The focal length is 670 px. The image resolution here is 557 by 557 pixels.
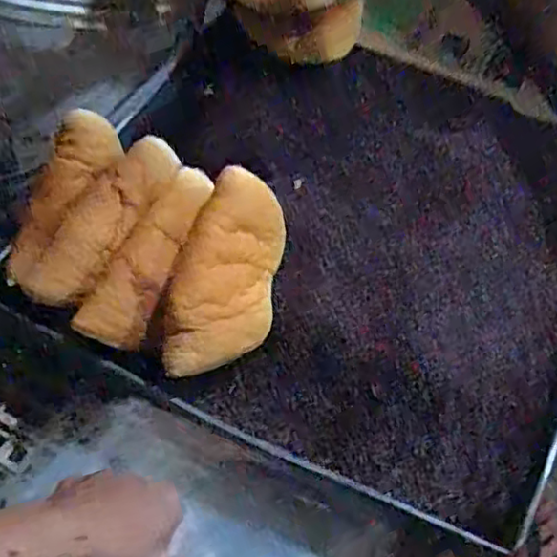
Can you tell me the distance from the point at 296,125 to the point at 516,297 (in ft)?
0.894

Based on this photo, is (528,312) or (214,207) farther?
(528,312)

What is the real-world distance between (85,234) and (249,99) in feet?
0.831

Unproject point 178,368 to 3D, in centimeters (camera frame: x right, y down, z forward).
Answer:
(-6.9, 6.2, 46.5)

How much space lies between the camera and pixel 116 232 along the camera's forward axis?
0.513 m

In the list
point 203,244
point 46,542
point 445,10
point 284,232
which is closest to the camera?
point 46,542

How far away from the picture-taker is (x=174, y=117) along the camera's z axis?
0.671 metres

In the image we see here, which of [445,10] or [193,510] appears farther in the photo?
[445,10]

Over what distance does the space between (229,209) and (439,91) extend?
240mm

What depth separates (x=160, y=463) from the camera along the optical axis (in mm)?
517

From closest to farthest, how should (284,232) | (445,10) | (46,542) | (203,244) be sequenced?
(46,542) < (203,244) < (284,232) < (445,10)

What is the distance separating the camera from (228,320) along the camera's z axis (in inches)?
18.92

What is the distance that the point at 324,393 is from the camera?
0.509 m

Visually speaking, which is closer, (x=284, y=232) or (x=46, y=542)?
(x=46, y=542)

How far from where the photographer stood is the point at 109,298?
0.491m

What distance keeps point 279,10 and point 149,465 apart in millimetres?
408

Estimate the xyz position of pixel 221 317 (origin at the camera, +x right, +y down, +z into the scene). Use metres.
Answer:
(-0.041, 0.028, 0.477)

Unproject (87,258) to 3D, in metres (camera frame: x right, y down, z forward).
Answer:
(-0.143, -0.015, 0.511)

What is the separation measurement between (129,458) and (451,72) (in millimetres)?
427

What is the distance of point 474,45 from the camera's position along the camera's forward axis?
572 millimetres

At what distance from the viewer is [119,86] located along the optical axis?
60.2 cm

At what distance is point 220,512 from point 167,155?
27.8cm

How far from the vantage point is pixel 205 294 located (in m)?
0.471
